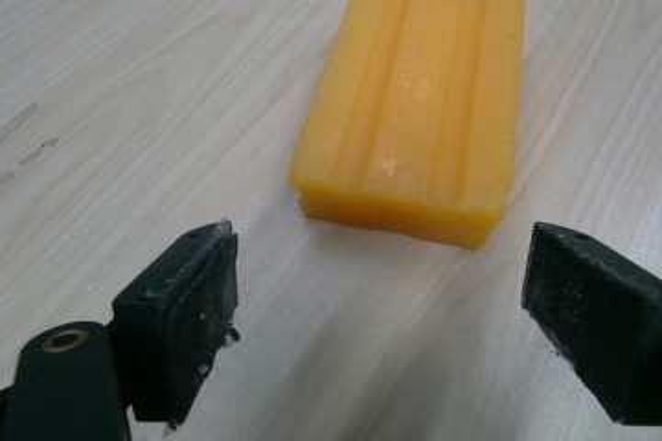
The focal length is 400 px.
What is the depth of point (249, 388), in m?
0.132
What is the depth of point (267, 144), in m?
0.175
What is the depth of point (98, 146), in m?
0.180
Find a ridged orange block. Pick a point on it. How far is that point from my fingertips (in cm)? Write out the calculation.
Where the fingertips would meet: at (379, 247), depth ≈ 11.4 cm
Ridged orange block: at (403, 162), depth ≈ 12.8 cm
Forward = object depth − fingertip depth = 12.8 − 11.4 = 1.4 cm
Right of the fingertips ≈ 0.9 cm
Down from the fingertips ≈ -2.6 cm
Total distance = √(forward² + right² + down²) = √(1.4² + 0.9² + (-2.6)²) = 3.1 cm
